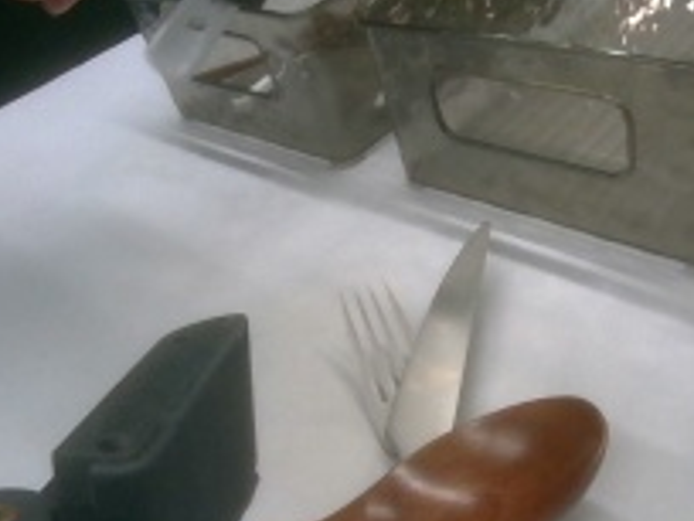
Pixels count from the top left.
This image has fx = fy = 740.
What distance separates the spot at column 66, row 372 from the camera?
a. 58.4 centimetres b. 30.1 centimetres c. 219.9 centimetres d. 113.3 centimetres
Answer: b
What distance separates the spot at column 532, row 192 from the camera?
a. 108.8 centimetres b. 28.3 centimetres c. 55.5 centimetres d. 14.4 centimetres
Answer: b
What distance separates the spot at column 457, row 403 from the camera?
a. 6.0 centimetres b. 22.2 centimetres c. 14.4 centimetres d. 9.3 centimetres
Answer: b
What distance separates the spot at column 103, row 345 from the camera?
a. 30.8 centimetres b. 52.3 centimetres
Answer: a
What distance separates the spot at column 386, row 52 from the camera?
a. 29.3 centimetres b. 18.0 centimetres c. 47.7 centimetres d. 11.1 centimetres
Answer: a
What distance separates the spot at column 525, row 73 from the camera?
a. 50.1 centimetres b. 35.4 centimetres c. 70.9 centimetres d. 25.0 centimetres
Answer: d
